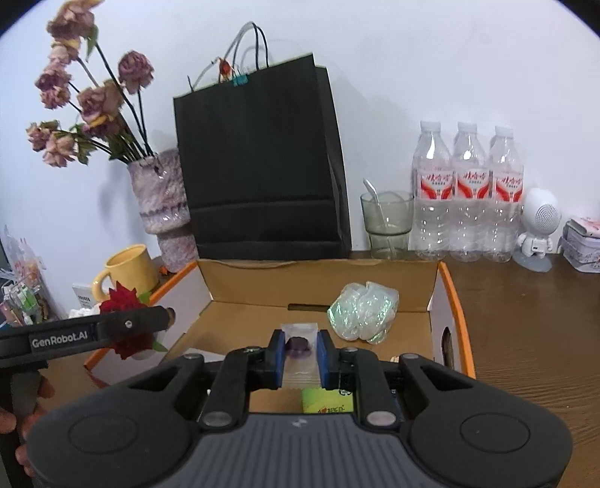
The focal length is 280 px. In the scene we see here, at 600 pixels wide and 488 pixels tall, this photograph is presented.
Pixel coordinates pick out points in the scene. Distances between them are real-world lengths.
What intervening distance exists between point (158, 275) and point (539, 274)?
0.726 metres

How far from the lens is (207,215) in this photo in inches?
17.39

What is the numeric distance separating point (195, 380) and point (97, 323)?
88mm

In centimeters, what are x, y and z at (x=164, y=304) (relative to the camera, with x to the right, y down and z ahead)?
(-17.3, 4.4, 32.1)

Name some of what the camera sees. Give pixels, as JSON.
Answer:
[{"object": "glass", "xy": [386, 222]}, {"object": "small clear packet", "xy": [299, 351]}]

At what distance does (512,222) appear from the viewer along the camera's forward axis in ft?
1.178

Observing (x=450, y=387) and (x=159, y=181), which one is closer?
(x=450, y=387)

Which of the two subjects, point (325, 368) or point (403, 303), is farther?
point (403, 303)

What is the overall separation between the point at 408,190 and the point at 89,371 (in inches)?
20.35

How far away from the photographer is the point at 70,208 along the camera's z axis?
0.732m

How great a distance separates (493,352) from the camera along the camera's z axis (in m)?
0.241

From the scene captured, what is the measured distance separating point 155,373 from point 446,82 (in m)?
0.500

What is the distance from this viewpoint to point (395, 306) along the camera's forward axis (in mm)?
278

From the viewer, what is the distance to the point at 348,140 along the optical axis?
0.428 m

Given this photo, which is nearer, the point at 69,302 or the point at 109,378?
the point at 109,378

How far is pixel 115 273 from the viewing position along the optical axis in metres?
0.434

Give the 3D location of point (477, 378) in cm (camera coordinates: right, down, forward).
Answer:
(17.3, 10.7, 22.0)

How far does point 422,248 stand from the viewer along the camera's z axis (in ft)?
1.423
